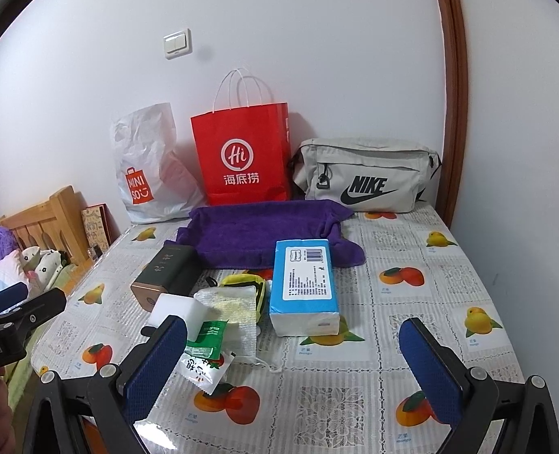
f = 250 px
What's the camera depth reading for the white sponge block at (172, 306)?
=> Approximately 29.3cm
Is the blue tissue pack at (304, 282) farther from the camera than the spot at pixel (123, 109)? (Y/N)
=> N
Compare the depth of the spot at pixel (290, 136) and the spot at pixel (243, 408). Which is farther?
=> The spot at pixel (290, 136)
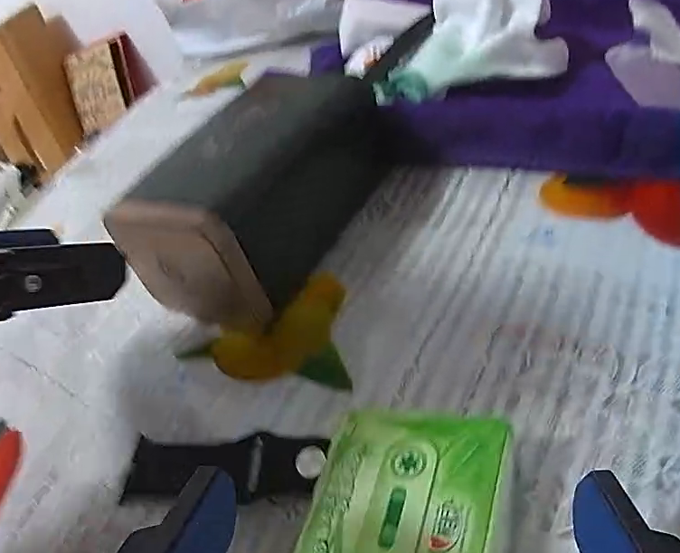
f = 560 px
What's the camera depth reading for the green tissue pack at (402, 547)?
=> Approximately 12.8cm
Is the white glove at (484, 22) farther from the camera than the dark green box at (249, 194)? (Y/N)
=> Y
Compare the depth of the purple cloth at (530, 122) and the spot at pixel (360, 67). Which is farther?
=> The spot at pixel (360, 67)
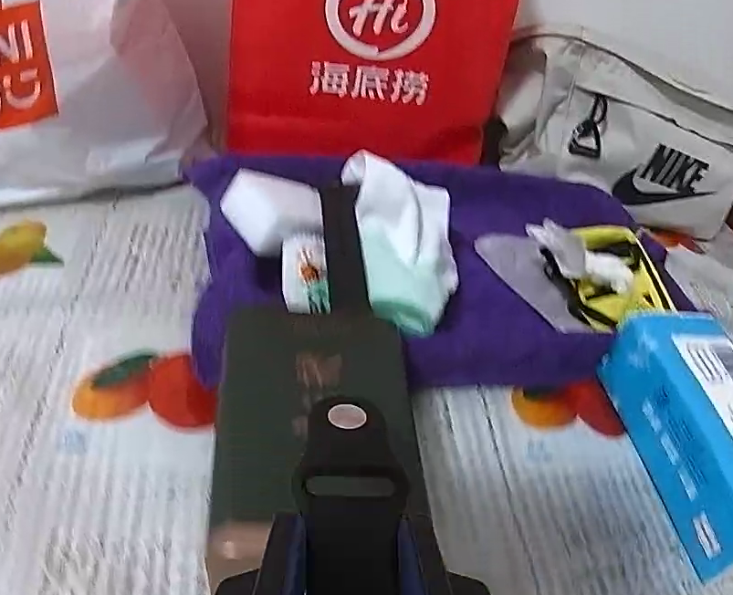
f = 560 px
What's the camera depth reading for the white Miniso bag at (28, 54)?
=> Approximately 29.3cm
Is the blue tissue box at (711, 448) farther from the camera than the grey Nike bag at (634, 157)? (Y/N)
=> N
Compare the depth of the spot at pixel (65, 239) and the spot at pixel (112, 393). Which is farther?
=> The spot at pixel (65, 239)
